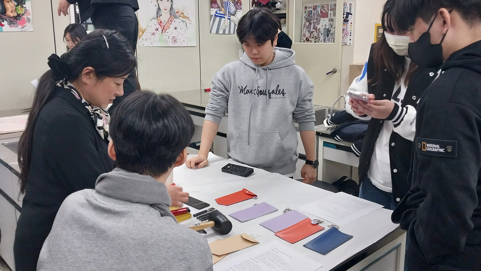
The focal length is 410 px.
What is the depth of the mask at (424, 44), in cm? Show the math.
Opposite edges: (435, 14), (435, 67)
Actual size ≈ 14.3 cm
Size in the image = 67 - 14 = 53 px
Distance from the camera = focal length · actual size / size in the image = 410 · 14.3 / 53 = 110.6 cm
